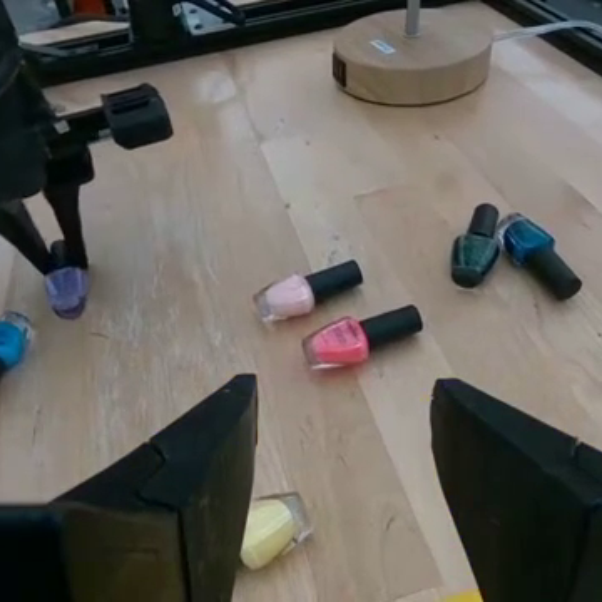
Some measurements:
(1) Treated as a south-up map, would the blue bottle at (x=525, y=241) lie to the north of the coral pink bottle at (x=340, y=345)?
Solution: no
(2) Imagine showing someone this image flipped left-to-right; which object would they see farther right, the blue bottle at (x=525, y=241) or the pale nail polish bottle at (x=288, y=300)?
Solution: the pale nail polish bottle
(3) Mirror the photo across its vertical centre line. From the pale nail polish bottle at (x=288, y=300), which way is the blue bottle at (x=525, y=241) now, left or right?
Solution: left
